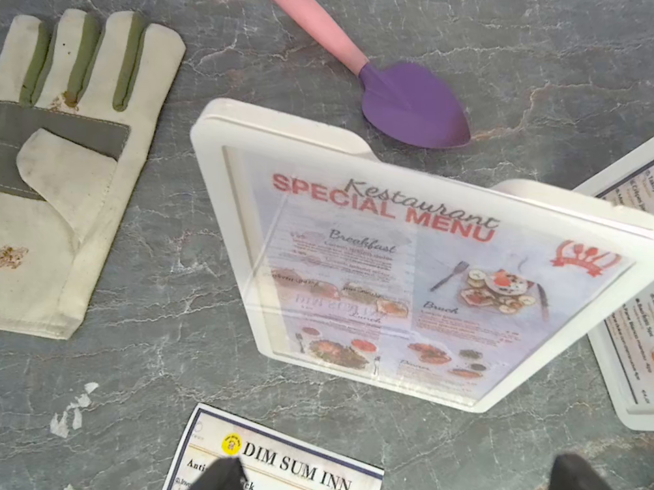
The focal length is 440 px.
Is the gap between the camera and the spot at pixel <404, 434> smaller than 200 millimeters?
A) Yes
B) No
B)

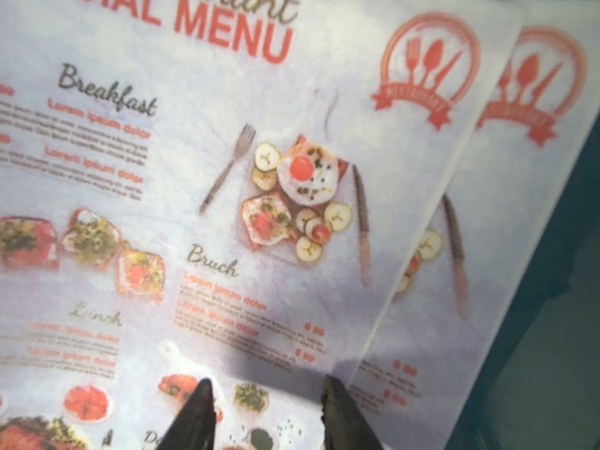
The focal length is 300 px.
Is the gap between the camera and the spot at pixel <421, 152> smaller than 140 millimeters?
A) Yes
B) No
A)

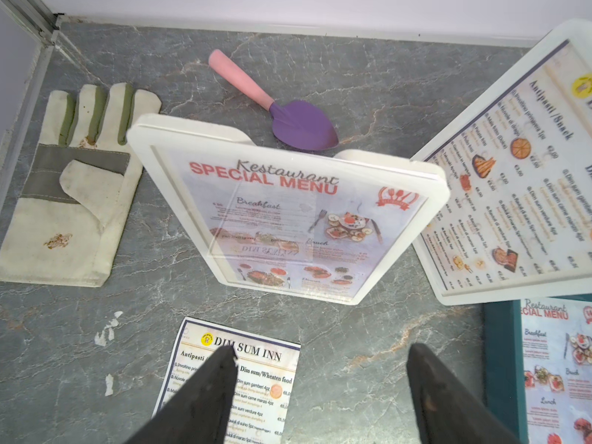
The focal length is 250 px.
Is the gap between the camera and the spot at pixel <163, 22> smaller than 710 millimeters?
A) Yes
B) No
A)

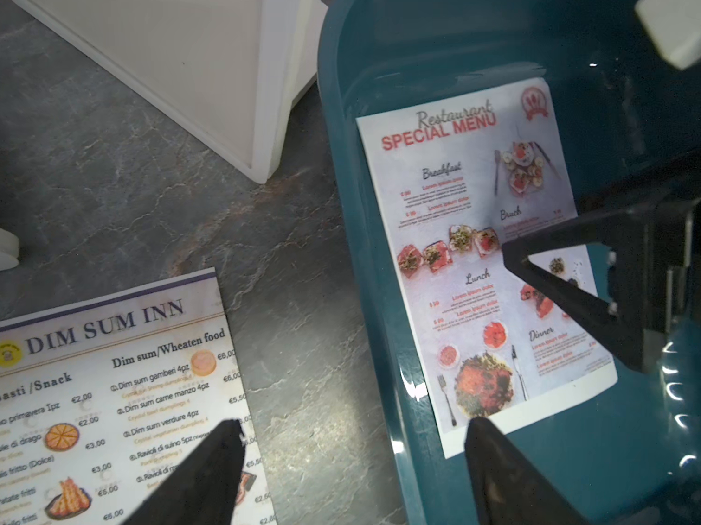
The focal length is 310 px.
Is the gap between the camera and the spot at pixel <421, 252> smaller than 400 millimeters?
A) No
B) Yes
B)

